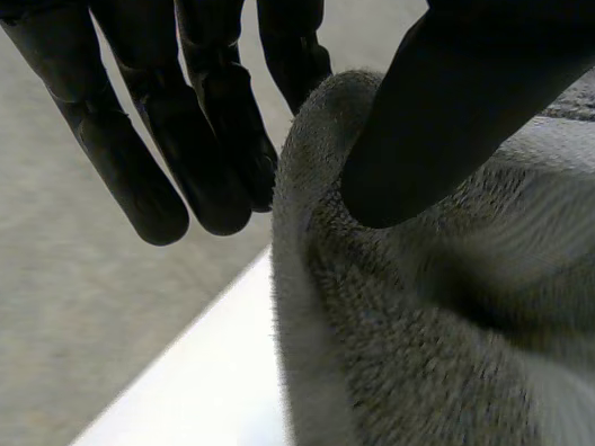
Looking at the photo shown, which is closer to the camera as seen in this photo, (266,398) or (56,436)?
(266,398)

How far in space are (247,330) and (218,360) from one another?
5.1 cm

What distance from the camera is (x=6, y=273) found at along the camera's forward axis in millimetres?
523

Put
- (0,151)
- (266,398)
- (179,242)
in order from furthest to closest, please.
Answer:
1. (179,242)
2. (0,151)
3. (266,398)

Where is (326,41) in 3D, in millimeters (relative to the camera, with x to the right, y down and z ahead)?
(47, -305, 753)

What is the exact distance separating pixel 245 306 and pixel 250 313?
2.8 cm

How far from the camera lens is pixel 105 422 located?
563 millimetres

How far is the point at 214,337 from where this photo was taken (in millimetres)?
578

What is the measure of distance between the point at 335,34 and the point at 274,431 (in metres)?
0.638

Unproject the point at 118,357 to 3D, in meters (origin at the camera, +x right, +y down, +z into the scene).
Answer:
(-0.250, 0.189, 0.599)

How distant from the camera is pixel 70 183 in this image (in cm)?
55.8

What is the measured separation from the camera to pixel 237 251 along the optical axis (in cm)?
68.6

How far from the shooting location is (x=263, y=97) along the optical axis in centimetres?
69.6

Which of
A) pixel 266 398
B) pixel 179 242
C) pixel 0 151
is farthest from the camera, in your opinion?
pixel 179 242

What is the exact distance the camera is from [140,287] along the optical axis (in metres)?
0.611

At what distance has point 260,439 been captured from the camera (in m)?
0.379

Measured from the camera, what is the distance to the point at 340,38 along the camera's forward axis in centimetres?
76.9

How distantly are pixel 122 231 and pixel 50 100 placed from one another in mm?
187

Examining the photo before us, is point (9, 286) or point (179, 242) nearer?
point (9, 286)

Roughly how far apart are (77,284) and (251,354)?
260 mm

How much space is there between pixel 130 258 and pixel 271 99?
325mm

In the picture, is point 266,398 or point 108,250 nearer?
point 266,398

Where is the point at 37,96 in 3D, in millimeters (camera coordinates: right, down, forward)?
(-323, -158, 535)
